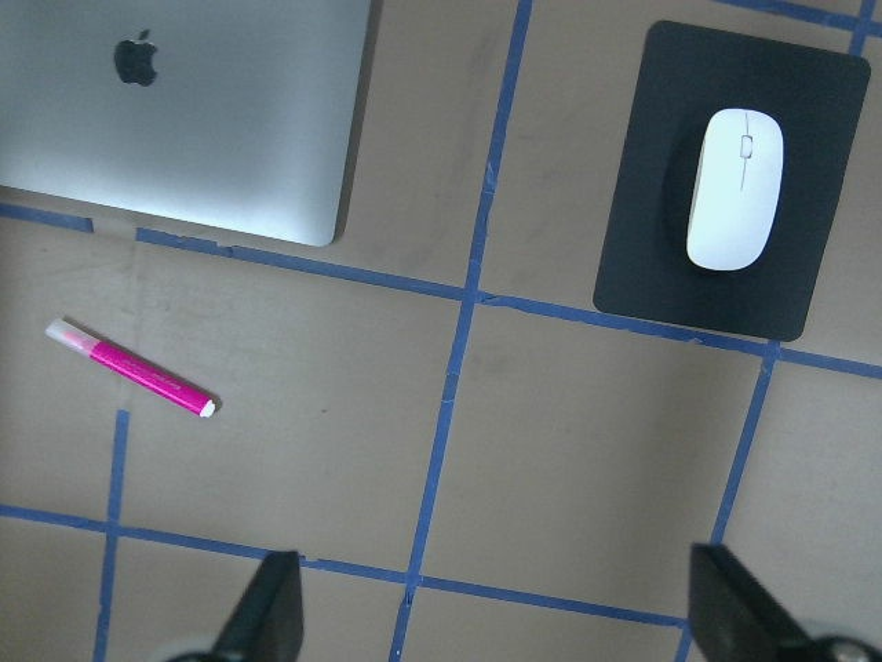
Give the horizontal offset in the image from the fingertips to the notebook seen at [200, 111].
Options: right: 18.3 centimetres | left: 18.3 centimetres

left: 18.3 centimetres

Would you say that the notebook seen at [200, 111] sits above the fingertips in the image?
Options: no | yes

yes

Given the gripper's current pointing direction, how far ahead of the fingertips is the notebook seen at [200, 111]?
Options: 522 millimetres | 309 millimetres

309 millimetres

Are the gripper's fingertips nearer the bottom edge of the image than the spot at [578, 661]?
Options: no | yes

no

